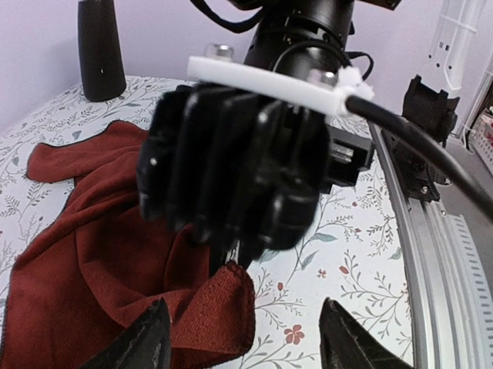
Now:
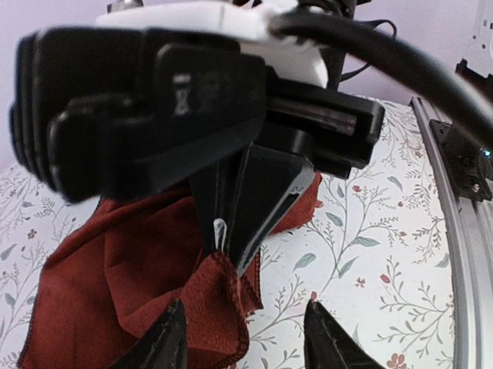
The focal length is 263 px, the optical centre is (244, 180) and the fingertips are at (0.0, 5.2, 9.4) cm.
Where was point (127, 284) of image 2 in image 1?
[108, 278]
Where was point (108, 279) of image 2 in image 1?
[85, 275]
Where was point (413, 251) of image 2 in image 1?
[368, 246]
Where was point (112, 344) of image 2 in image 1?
[92, 340]
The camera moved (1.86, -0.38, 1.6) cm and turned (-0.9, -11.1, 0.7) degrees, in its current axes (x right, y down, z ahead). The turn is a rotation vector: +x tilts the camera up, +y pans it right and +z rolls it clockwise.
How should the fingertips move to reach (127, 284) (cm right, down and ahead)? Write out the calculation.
In image 1: (108, 278)
Lens distortion: too large to triangulate
Estimated depth ≈ 19.9 cm
Right of the camera ≈ -10.0 cm
Down from the camera ≈ 8.9 cm
Offset = (right, down, depth) − fingertips = (-10.0, 8.9, 19.9) − (0.0, 5.2, 9.4) = (-10.0, 3.7, 10.5) cm
Between the fingers? no
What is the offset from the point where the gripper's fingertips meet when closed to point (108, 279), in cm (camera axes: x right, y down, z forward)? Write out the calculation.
In image 1: (85, 275)
Lens distortion: too large to triangulate
Estimated depth ≈ 20.1 cm
Right of the camera ≈ -12.1 cm
Down from the camera ≈ 8.8 cm
Offset = (right, down, depth) − fingertips = (-12.1, 8.8, 20.1) − (0.0, 5.2, 9.4) = (-12.1, 3.6, 10.7) cm
Between the fingers? no
